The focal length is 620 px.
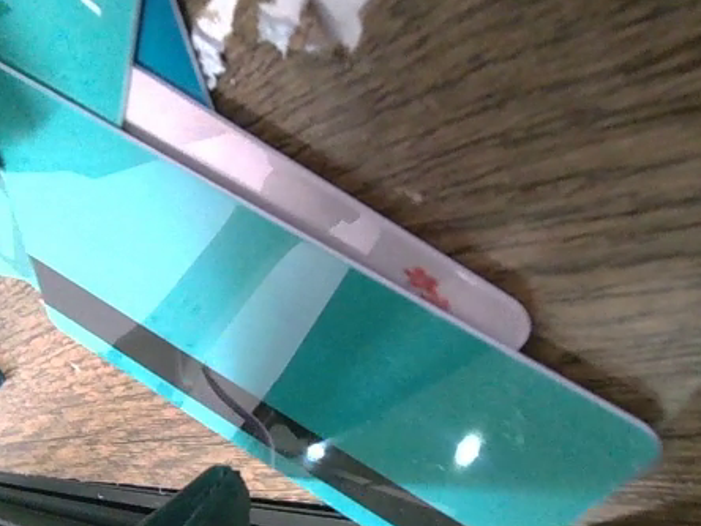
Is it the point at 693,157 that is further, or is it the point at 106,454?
the point at 106,454

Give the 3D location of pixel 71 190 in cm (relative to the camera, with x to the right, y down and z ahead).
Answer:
(-3.6, -0.9, 8.1)

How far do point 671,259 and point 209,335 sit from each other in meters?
0.059

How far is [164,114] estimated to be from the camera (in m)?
0.064

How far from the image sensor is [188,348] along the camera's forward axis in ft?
0.294

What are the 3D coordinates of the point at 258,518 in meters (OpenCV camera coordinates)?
(-0.026, 0.073, 0.175)

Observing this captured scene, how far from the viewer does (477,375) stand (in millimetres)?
61

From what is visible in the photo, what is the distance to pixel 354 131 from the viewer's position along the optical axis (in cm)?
5.5

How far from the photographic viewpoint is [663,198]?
43 millimetres

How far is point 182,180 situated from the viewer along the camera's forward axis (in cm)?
6.8

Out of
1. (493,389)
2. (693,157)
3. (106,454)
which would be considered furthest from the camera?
(106,454)

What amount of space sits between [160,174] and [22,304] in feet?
0.238

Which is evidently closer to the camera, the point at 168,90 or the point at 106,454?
the point at 168,90

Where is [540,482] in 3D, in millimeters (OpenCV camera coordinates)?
(21, 25, 67)

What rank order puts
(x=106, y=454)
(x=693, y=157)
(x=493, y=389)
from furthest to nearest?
(x=106, y=454)
(x=493, y=389)
(x=693, y=157)

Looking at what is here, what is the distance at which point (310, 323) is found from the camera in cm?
7.0

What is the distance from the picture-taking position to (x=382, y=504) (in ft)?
0.286

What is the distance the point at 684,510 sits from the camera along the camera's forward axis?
6.0cm

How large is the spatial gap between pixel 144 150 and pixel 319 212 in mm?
22

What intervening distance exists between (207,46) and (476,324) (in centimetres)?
3.6

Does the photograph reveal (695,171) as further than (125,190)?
No

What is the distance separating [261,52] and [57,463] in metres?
0.177

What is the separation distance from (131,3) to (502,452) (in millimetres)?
58
